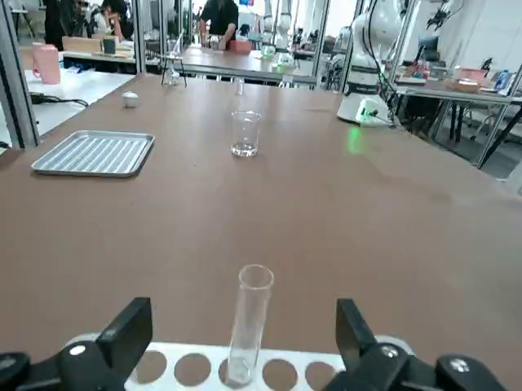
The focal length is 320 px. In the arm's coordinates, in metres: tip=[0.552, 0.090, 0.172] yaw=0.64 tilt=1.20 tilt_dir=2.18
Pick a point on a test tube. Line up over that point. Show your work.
Test tube: at (256, 277)
Where the gripper would land: (245, 302)
Error right in the image ≈ 0.005 m
Error up in the image ≈ 0.016 m
Image right, in the arm's axes = (cos(yaw), sin(yaw)) = (cos(0.64), sin(0.64)) = (0.802, 0.597)
Image up, in the arm's axes = (-sin(yaw), cos(yaw)) = (-0.597, 0.802)
Move = error right × image right + error up × image up = 0.005 × (0.802, 0.597) + 0.016 × (-0.597, 0.802) = (-0.006, 0.016) m
Target = tip + move = (0.552, 0.090) + (-0.006, 0.016) = (0.546, 0.106) m
Distance to move = √((-0.006)² + 0.016²) = 0.017 m
Lined up before the move (within 0.02 m)? 0.017 < 0.02, so yes
